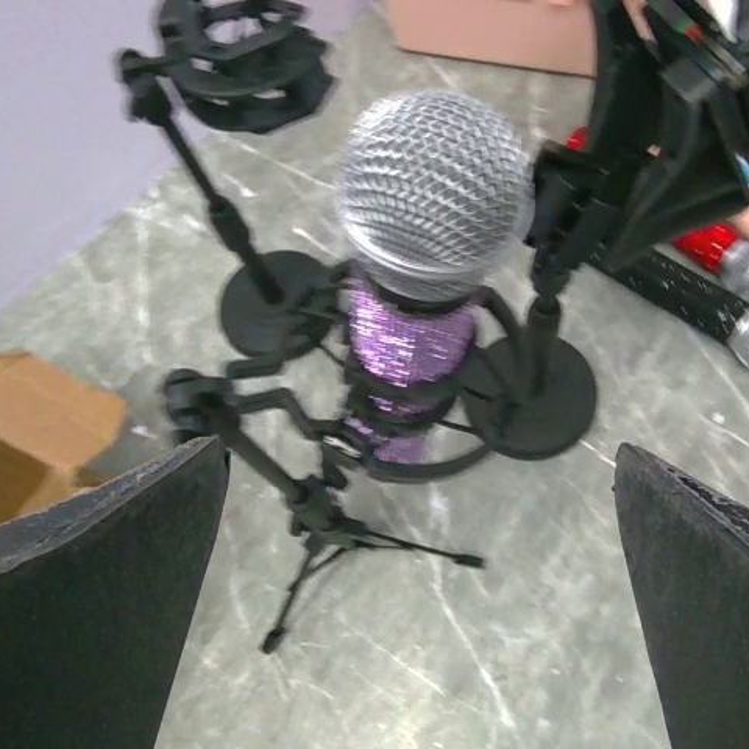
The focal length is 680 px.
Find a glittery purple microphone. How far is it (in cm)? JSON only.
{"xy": [436, 172], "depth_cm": 16.2}
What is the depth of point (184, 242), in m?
0.650
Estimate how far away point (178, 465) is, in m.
0.124
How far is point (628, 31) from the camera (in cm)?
31.1
